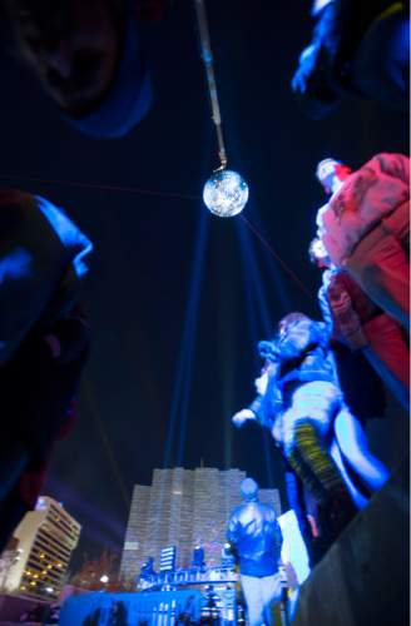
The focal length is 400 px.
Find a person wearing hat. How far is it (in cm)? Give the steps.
Pixel: (313, 428)
Opposite edges: (283, 318), (338, 533)
Size in pixels = √((338 - 283)² + (533 - 318)²) = 222 px
Real size ≈ 150.0 cm
Depth = focal length · real size / size in pixels = 400 · 150.0 / 222 = 270.3 cm
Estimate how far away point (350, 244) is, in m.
2.325
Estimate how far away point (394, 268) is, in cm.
207.3
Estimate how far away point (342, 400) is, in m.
2.775
